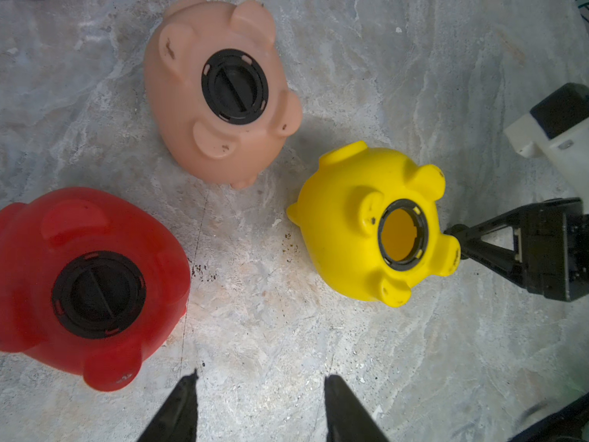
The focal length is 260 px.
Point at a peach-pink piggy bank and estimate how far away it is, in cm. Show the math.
Pixel: (222, 100)
Edge pixels: (152, 112), (283, 71)
Size in the image = sqrt((283 - 152)**2 + (112 - 71)**2) = 137 px
Actual size ~ 9.4 cm
Distance from the camera = focal length * actual size / size in the image = 260 * 9.4 / 137 = 17.8 cm
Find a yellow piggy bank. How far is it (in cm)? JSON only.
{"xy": [364, 211], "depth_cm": 16.4}
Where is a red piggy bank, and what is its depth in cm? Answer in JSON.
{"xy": [82, 287], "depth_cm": 14.0}
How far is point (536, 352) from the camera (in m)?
0.30
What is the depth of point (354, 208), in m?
0.17
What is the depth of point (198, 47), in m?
0.16
